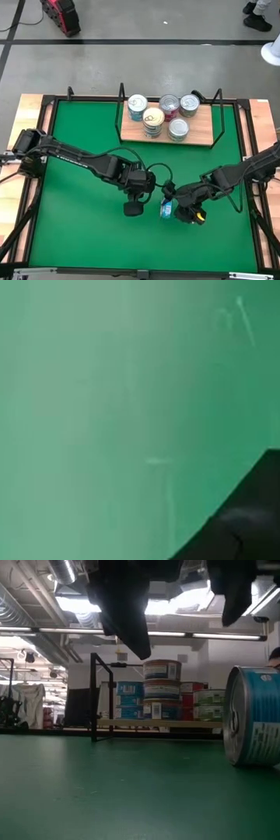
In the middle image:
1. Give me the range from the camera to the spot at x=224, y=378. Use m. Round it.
0.21 m
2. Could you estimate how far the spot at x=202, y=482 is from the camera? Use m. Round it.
0.22 m
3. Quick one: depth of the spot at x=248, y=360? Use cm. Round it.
21 cm
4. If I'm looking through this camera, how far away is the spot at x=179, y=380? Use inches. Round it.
8 in
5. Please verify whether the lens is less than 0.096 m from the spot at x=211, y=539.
yes
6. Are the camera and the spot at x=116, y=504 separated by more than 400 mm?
no
